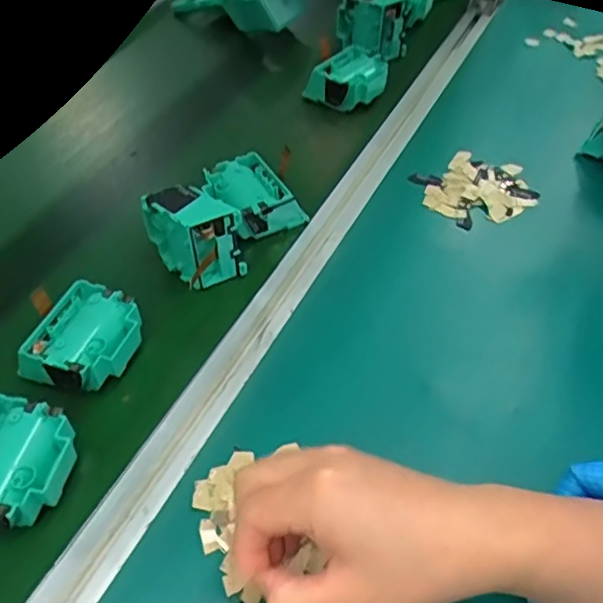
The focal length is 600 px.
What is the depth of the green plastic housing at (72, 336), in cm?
44.2
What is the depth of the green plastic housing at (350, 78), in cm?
65.2
